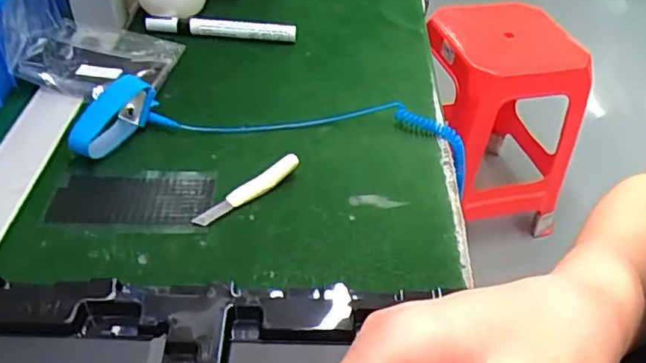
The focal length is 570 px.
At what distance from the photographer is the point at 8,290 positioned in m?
0.271

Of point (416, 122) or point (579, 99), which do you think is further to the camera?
point (579, 99)

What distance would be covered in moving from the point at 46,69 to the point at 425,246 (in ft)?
1.107

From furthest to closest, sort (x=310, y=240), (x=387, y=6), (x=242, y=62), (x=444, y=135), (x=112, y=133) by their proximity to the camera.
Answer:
(x=387, y=6) > (x=242, y=62) > (x=444, y=135) > (x=112, y=133) > (x=310, y=240)

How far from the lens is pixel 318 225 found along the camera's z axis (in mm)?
383

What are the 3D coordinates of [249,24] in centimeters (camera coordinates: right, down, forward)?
(-7.0, -14.9, 54.2)

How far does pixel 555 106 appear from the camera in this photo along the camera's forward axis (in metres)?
1.367

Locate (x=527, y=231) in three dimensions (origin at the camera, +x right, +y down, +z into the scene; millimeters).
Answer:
(524, 129, 1446)

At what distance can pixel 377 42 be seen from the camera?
0.552 meters

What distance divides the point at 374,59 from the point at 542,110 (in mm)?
969

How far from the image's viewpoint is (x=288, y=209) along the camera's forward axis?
0.392 metres

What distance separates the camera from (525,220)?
1.436 m

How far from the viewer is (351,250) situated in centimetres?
36.8

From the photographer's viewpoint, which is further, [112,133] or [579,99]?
[579,99]

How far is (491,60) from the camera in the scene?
44.72 inches

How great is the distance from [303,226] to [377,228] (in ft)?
0.166

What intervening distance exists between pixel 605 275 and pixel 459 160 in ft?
0.851

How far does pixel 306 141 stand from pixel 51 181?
185mm

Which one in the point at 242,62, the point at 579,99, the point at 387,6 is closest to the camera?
the point at 242,62

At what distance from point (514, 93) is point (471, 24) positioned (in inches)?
6.57

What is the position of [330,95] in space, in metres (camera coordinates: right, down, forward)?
(0.006, -0.075, 0.496)

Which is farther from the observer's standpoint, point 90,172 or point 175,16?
point 175,16

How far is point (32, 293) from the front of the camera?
0.272 m
